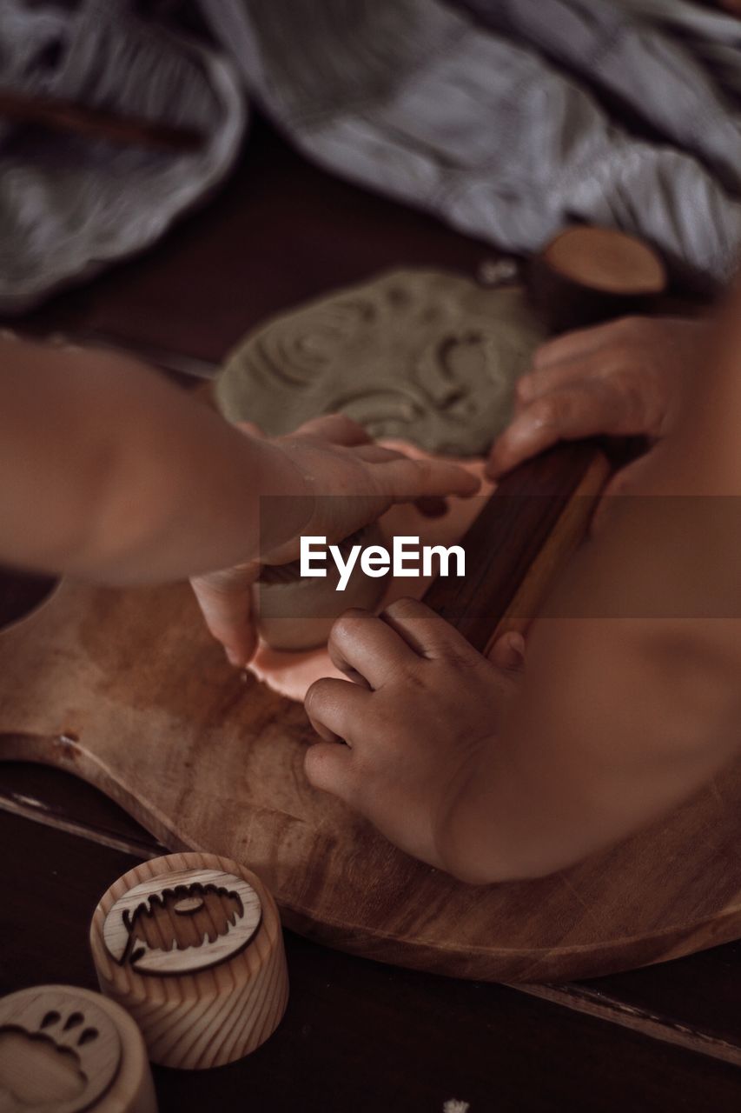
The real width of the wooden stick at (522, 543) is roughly 1.2 inches.
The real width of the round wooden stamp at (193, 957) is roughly 1.9 inches.
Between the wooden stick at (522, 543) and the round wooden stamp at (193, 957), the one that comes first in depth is the round wooden stamp.
